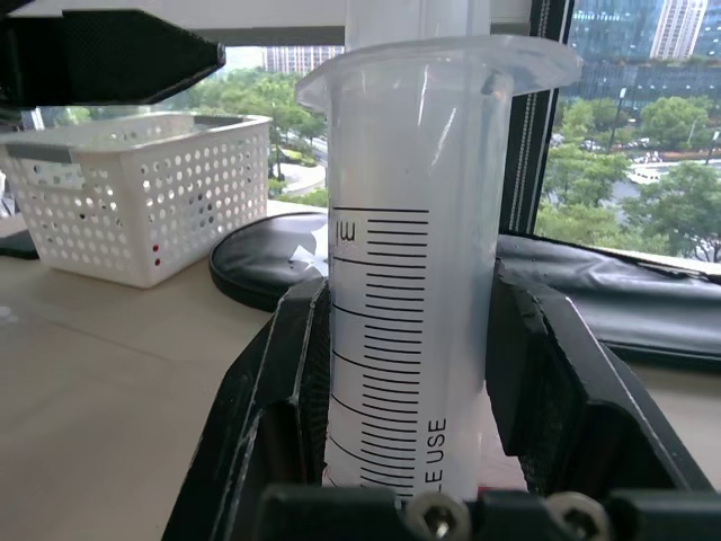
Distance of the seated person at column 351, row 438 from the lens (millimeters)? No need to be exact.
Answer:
Not visible.
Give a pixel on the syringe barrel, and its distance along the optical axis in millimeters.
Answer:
column 394, row 258, 84 mm
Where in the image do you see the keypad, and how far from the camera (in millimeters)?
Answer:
No keypad in view.
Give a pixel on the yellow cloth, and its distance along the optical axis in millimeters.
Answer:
No yellow cloth in view.
